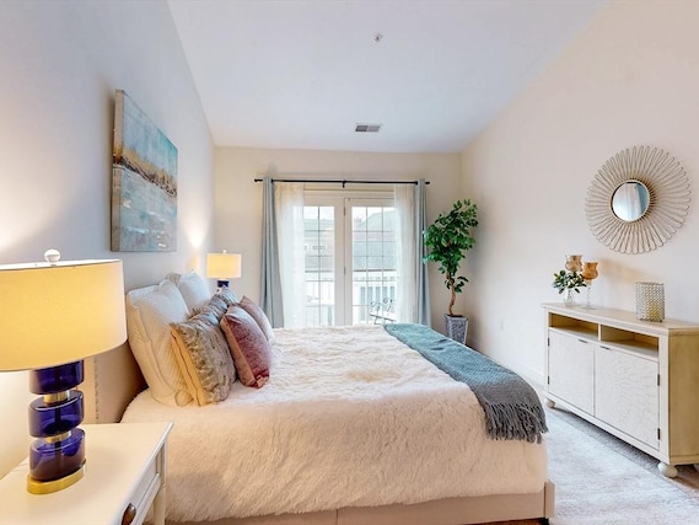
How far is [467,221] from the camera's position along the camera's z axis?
4519 millimetres

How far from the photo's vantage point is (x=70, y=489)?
0.98 m

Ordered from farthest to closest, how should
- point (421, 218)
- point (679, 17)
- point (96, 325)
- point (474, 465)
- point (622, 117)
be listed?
1. point (421, 218)
2. point (622, 117)
3. point (679, 17)
4. point (474, 465)
5. point (96, 325)

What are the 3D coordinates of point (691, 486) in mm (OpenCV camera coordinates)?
(1893, 1238, 2001)

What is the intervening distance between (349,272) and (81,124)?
11.7 ft

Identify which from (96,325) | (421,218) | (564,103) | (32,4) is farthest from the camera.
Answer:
(421,218)

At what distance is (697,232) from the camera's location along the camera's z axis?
2202 mm

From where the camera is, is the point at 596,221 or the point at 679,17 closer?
the point at 679,17

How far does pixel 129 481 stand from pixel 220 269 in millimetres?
2698

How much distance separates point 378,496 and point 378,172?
3.97 meters

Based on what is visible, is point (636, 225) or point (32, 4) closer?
point (32, 4)

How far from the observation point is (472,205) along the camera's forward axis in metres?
4.75

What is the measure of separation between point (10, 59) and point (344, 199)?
381 centimetres

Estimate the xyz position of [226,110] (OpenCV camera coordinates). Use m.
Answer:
(-1.28, -1.59, 3.90)

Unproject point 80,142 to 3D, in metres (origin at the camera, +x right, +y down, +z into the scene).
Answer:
(-1.11, -0.50, 1.56)

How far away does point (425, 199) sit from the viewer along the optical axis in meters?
4.92

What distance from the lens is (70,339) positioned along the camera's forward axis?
902 millimetres

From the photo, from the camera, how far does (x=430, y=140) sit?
4651 mm

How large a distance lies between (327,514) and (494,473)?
75 centimetres

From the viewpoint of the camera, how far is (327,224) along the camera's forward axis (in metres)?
4.84

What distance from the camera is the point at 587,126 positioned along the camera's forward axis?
9.80ft

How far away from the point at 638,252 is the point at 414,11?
2403 millimetres
